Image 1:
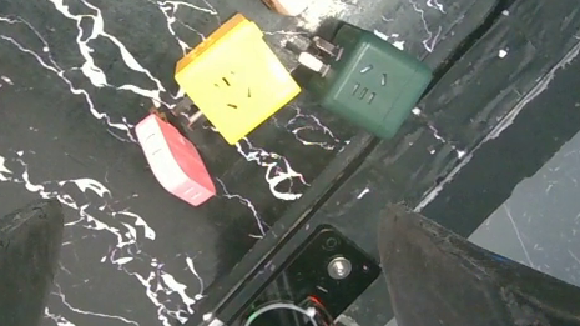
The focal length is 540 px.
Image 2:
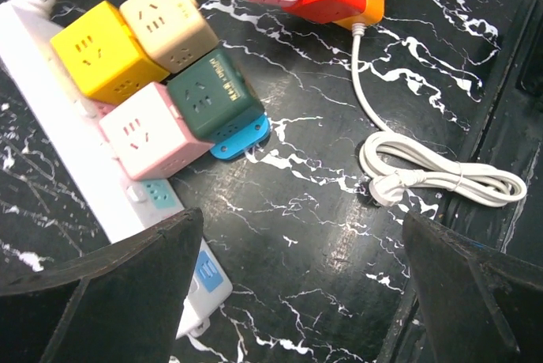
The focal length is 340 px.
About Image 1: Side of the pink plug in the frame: left.
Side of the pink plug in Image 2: left.
